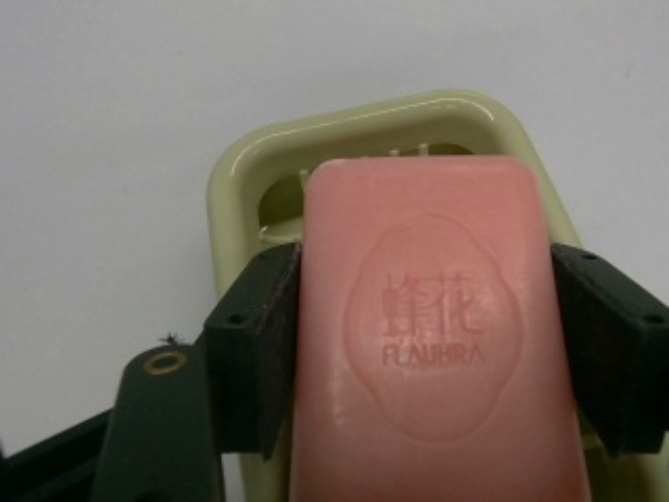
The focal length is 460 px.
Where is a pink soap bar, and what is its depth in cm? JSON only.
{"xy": [437, 419], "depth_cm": 6.9}
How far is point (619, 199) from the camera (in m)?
0.148
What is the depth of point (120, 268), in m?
0.141
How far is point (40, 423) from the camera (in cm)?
12.3
